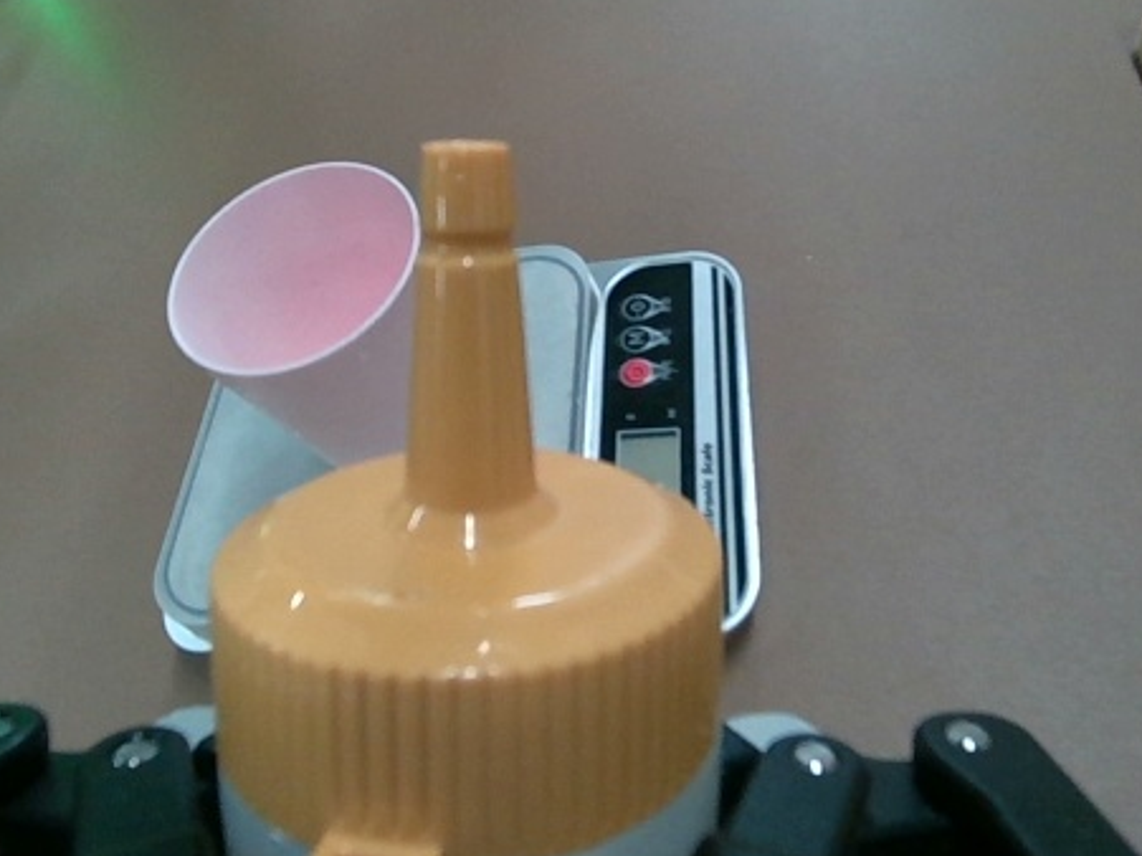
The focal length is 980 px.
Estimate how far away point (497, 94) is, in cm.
49.3
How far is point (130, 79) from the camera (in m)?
0.58
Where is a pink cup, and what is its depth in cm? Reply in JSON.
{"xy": [294, 300], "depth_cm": 31.8}
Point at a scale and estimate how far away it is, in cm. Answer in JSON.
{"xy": [672, 424], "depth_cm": 33.3}
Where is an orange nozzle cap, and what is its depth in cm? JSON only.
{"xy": [467, 629], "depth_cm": 8.2}
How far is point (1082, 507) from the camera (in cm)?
30.4
